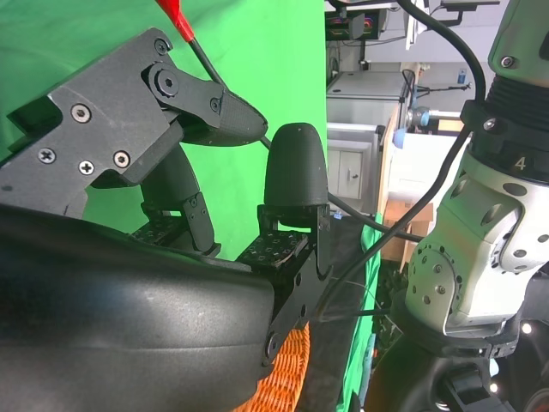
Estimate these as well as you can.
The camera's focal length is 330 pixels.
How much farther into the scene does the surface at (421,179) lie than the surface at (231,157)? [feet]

about 6.7 ft

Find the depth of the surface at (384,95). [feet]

about 7.8 ft

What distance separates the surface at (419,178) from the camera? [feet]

about 7.8 ft

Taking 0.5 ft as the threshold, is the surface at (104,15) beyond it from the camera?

yep

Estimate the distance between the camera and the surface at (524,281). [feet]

about 0.7 ft

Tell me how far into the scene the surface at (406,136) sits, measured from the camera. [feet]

about 7.6 ft

